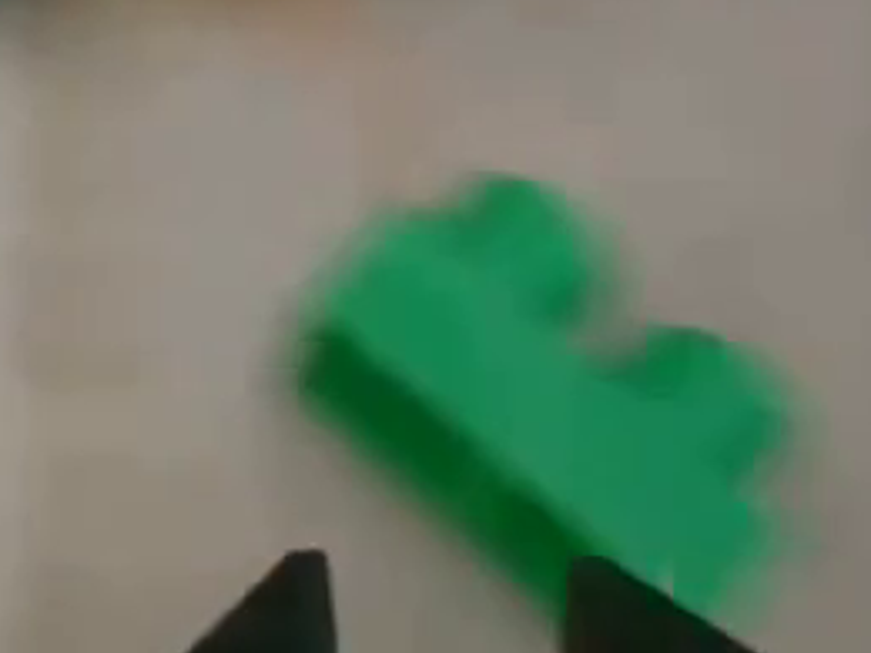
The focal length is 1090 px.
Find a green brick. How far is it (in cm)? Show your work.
Location: (551, 433)
Opposite edges: (358, 243), (758, 574)
Span in the image = √((758 − 358)² + (574 − 243)²) = 519 px
Actual span ≈ 6.2 cm
Distance = focal length × actual span / span in the image = 1090 × 6.2 / 519 = 13.0 cm
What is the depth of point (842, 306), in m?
0.165
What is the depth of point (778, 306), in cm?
16.4
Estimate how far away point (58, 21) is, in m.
0.166
